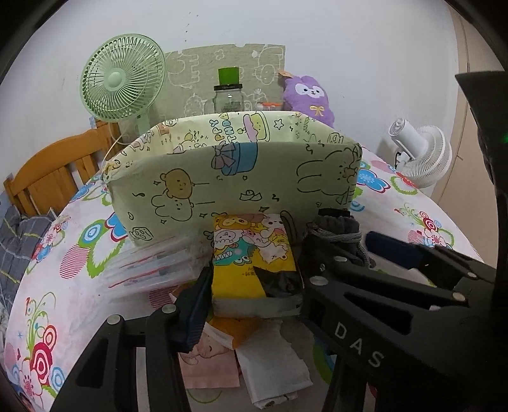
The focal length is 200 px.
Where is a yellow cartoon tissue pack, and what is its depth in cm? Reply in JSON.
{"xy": [256, 278], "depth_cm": 9.5}
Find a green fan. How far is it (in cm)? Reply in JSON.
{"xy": [126, 95], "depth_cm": 27.4}
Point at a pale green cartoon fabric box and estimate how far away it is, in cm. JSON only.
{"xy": [193, 169], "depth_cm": 11.2}
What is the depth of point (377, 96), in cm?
54.4
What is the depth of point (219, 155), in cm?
11.0
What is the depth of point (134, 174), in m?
0.104
